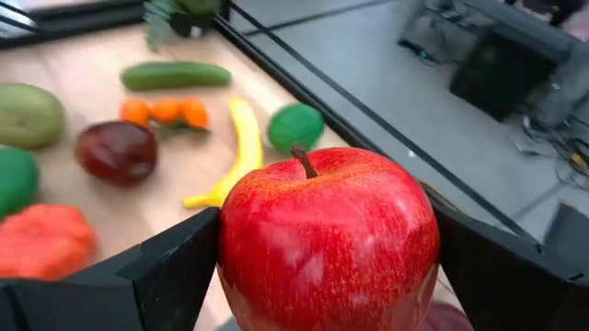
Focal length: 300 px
Need the closer of the cucumber at x=150, y=74 and the dark red apple at x=117, y=143 to the camera.
Answer: the dark red apple
What would the cucumber at x=150, y=74 measure tip to tip (m)?
Answer: 0.162 metres
need width of the cucumber at x=150, y=74
[m]
Answer: 0.039 metres
